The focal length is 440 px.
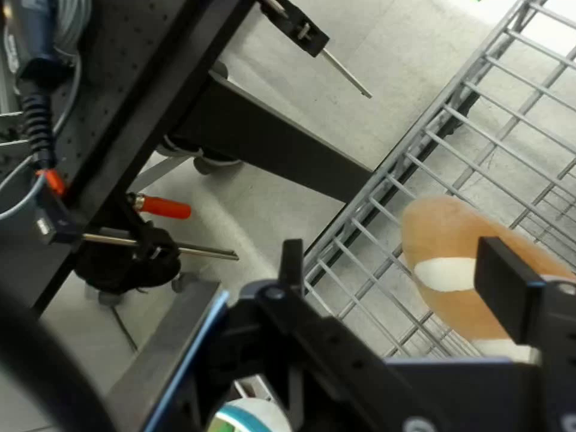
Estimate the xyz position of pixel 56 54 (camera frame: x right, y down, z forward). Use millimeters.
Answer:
(-225, -157, 446)

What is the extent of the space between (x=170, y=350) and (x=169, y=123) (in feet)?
1.146

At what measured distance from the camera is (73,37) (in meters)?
0.457

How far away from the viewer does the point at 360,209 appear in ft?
1.084

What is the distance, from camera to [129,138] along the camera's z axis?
0.426 metres

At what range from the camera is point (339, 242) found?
13.41 inches

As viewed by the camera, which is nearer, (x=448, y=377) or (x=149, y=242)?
(x=448, y=377)

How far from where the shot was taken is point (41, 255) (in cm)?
46.3

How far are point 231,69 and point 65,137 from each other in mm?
1122

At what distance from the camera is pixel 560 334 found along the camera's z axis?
0.317 ft

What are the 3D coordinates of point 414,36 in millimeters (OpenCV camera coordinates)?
(328, -465, 1120)

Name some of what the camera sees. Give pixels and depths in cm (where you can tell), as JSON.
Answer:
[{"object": "bowl", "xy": [250, 414], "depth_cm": 30.0}, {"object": "wire shelf", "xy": [400, 157]}, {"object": "bread toy", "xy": [436, 230]}]

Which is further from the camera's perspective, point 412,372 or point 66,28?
point 66,28

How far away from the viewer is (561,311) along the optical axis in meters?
0.111

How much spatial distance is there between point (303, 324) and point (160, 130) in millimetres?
348

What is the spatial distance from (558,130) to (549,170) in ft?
0.275

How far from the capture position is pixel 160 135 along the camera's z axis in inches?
16.57

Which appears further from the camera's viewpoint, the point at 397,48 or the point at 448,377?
the point at 397,48
